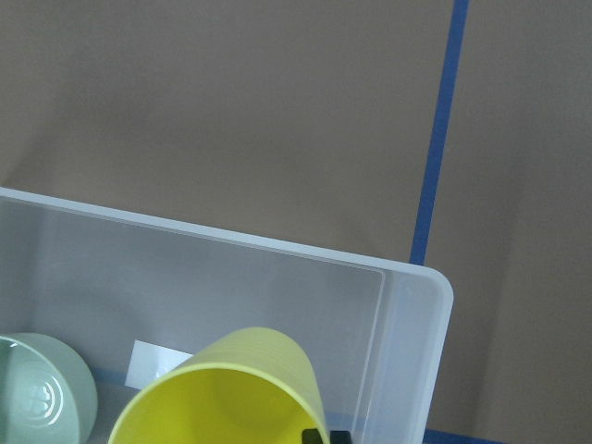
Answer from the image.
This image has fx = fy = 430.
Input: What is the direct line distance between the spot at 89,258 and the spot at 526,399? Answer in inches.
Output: 12.8in
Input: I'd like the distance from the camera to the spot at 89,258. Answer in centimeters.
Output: 31.4cm
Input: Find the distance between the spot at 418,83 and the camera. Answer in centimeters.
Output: 29.9cm
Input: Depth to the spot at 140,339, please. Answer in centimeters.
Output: 31.2cm
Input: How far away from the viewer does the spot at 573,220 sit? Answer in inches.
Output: 11.6in
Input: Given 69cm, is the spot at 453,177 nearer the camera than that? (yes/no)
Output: yes
